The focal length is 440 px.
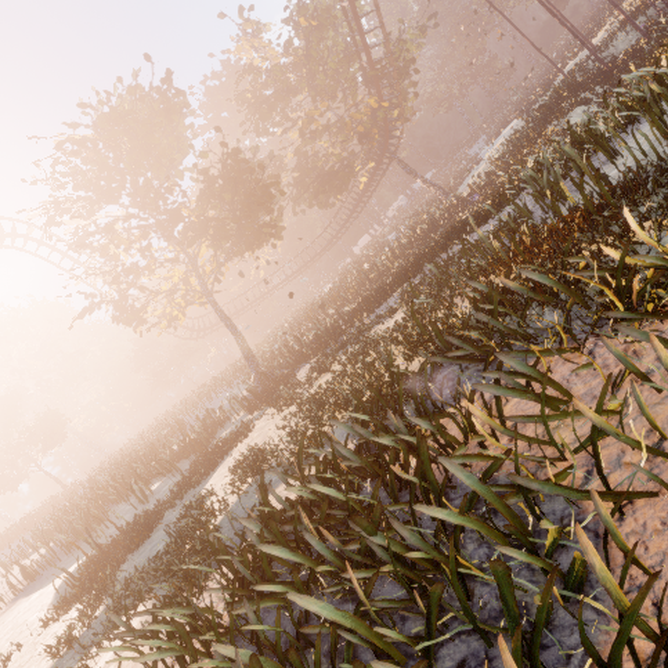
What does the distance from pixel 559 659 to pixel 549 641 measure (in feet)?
0.35

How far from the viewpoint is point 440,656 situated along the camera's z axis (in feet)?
8.49

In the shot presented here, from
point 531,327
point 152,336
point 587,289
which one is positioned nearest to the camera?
point 587,289

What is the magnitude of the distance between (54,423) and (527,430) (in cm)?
4877

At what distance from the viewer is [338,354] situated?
14603mm

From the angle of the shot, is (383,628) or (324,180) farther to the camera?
(324,180)

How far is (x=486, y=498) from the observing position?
2707 mm

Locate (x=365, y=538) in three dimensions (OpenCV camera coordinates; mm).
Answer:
(233, 1510, 3159)

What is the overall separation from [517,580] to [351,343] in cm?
1249

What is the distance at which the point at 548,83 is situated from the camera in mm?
41686

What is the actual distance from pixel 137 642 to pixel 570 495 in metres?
4.14

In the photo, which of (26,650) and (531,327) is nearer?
(531,327)

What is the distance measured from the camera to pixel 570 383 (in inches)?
161

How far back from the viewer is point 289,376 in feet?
58.8

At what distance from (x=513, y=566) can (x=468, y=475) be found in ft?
2.18

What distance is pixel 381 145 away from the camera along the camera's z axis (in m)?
37.8

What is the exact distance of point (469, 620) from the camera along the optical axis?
2.42 m

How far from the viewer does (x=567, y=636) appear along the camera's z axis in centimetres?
216

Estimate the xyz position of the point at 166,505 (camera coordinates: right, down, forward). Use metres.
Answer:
(-5.32, 5.48, 13.65)

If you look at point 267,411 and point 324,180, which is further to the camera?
point 324,180

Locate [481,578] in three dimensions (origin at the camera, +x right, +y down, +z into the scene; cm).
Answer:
(99, 164, 287)

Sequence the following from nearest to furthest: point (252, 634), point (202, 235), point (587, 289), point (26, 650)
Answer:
point (252, 634)
point (587, 289)
point (26, 650)
point (202, 235)

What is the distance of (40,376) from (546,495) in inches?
2266
